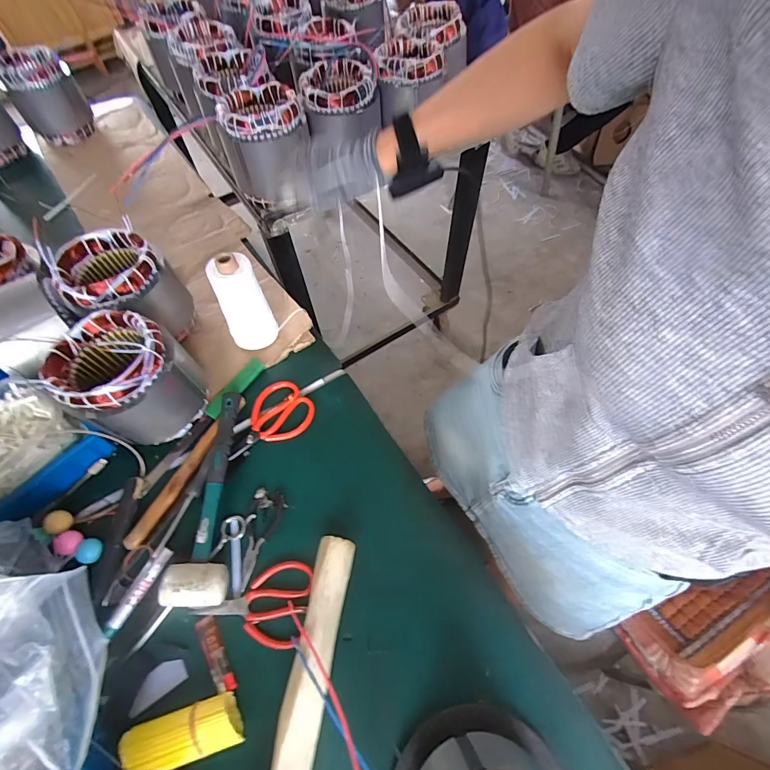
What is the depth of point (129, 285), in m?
0.57
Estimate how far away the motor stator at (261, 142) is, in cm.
70.8
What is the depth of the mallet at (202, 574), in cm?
53.8
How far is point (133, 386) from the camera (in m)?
0.49
